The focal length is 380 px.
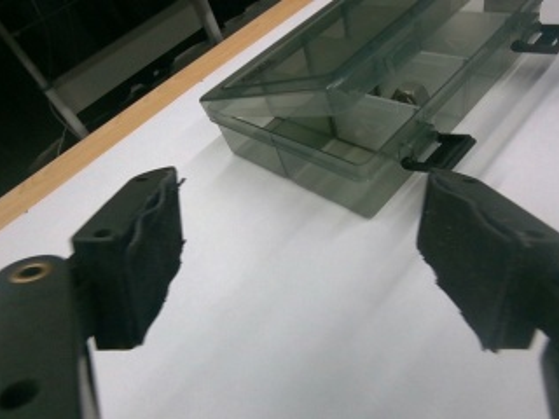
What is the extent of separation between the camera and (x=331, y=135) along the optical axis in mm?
250

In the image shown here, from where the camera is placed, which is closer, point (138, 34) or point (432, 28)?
point (432, 28)

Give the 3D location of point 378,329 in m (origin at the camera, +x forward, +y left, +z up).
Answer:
(0.165, -0.043, -0.052)

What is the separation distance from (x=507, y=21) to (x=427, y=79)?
0.052 meters

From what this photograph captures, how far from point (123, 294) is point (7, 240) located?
28.5cm

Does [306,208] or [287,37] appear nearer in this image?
[306,208]

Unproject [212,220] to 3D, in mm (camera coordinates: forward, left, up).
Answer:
(242, 43, -7)

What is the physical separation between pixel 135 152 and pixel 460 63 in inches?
10.01

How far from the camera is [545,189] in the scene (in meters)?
0.189

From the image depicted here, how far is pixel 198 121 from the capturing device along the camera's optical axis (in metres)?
0.331

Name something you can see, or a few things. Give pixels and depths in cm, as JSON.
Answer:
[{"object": "counter", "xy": [271, 288], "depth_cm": 19.5}, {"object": "box", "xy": [376, 105], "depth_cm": 21.0}]

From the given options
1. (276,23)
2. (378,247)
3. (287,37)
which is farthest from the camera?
(276,23)

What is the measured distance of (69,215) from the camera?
11.51 inches

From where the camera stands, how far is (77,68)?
144.0cm

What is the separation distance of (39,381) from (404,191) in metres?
0.196

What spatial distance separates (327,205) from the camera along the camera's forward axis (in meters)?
0.223

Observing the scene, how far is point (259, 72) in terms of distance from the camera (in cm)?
26.8

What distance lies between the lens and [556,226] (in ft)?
0.571
